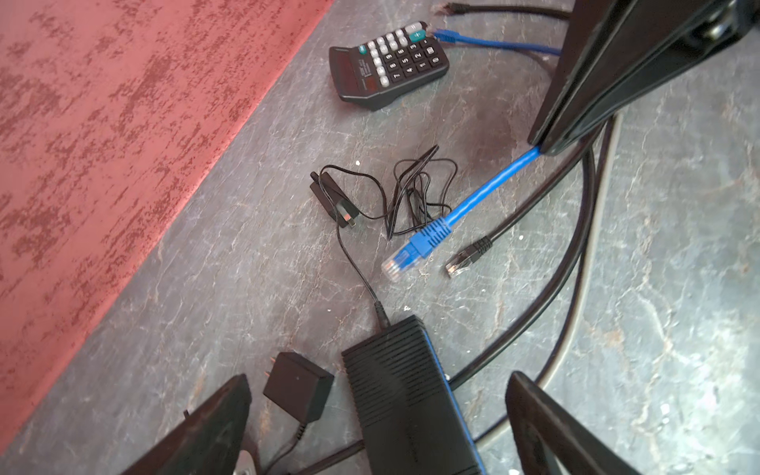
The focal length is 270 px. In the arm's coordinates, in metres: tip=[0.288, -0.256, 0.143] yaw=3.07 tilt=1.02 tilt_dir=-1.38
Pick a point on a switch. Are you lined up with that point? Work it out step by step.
Switch: at (406, 395)
Where the gripper would land if it went straight down: (434, 391)
Error right in the image ≈ -0.020 m
Error up in the image ≈ -0.002 m
Image right, in the arm's axes = (cos(yaw), sin(yaw)) = (cos(3.07), sin(3.07)) = (-0.997, 0.072)
Image up, in the arm's axes = (-sin(yaw), cos(yaw)) = (-0.072, -0.997)
Move = error right × image right + error up × image up = -0.020 × (-0.997, 0.072) + (-0.002) × (-0.072, -0.997) = (0.020, 0.001) m
New position = tip + move = (0.288, -0.256) + (0.020, 0.001) = (0.308, -0.255) m
Length of the move = √(0.020² + 0.001²) = 0.02002 m
Lined up (within 0.02 m)? 0.02002 ≥ 0.02, so no
